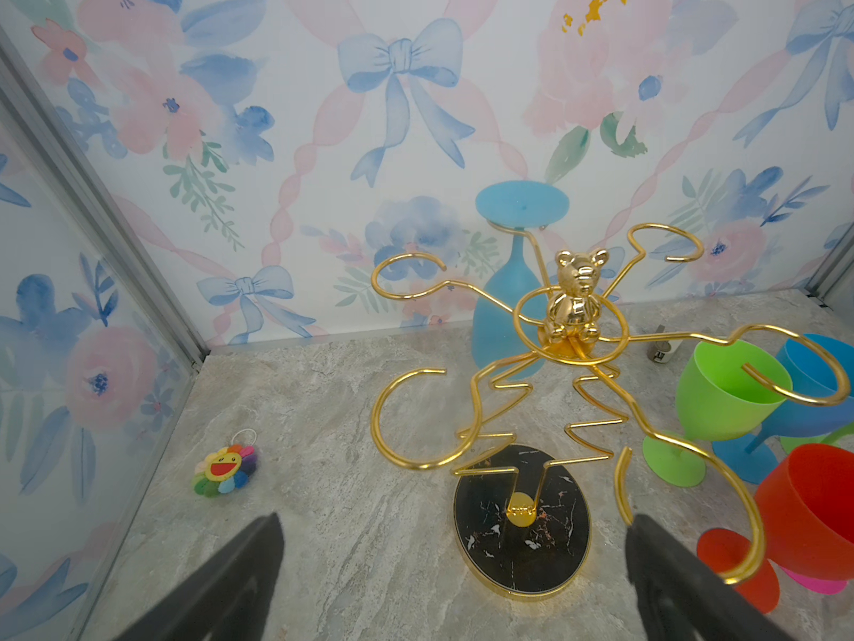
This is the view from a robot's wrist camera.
Pushing the green cup at 722,404 from its left side in the image, would it travel toward the edge or the middle of the photo?
Answer: the edge
Which side edge of the image is the green cup at 722,404 not close to, left or right?
Answer: left
If objects were handed over in order from the top of the image to the bottom, which of the green cup at 722,404 or the red cup at 843,522 would be handed over last?
Answer: the red cup
When handing tools across in bottom-to-top image order, which of the red cup at 843,522 or the green cup at 722,404 passes over first?
Answer: the red cup
